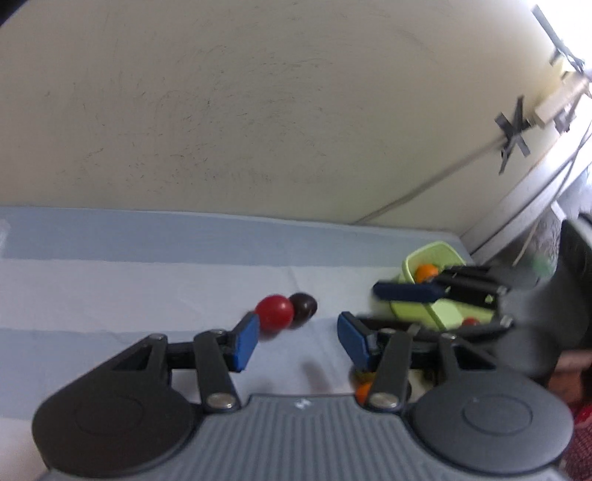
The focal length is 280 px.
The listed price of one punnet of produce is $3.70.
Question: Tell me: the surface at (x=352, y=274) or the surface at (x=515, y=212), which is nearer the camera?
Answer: The surface at (x=352, y=274) is closer.

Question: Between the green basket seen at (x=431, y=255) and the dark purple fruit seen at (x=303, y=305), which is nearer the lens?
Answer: That's the dark purple fruit.

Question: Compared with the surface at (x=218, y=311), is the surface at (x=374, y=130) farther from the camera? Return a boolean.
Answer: True

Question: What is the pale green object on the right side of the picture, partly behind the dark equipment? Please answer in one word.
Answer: Basket

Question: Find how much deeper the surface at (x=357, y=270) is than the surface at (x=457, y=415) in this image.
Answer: 28.5 cm more distance.

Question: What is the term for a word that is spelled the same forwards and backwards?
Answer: Such a word is called a palindrome.

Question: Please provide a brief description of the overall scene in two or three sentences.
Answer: A black gripper with blue fingertips is positioned over a surface with broad grey and white stripes, on which a red and a dark round fruit rest side by side. To the right, a pale green basket containing orange and red round items is partly hidden by other dark equipment. A plain, light-coloured wall stands behind the surface.

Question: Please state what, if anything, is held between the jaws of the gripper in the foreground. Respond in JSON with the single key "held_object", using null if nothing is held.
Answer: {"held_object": null}

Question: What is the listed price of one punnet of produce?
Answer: The listed price of one punnet of produce is $3.70.

